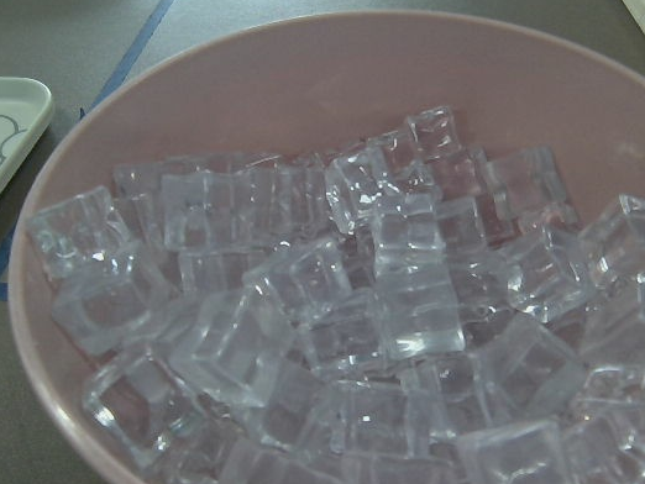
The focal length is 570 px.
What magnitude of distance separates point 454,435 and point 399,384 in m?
0.022

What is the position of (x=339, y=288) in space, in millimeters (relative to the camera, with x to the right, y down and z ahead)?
(6, 15, 190)

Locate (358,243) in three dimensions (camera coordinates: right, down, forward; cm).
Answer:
(1.3, 0.1, 21.1)

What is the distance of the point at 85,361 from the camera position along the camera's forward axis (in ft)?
0.504

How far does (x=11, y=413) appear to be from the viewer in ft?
0.733

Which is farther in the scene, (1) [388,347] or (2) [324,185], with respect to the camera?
(2) [324,185]

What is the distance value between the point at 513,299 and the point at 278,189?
0.300ft

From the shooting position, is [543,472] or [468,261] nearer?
[543,472]

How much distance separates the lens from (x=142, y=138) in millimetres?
214

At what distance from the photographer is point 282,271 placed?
0.185 metres

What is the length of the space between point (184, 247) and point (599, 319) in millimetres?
132

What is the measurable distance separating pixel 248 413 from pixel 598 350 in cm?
9.8

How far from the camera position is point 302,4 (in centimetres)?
44.8

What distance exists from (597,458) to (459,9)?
14.88 inches

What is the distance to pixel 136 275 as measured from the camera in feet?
0.547

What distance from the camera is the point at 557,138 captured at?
0.213 m

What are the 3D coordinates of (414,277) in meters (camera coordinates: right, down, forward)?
(0.031, 0.012, 0.191)

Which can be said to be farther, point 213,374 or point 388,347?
point 388,347

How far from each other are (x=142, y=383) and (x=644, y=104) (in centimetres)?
17.3

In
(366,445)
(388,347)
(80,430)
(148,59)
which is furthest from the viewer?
(148,59)

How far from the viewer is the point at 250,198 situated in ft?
0.684

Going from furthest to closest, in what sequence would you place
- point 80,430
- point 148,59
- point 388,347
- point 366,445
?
point 148,59
point 388,347
point 366,445
point 80,430

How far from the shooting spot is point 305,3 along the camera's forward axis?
449 mm
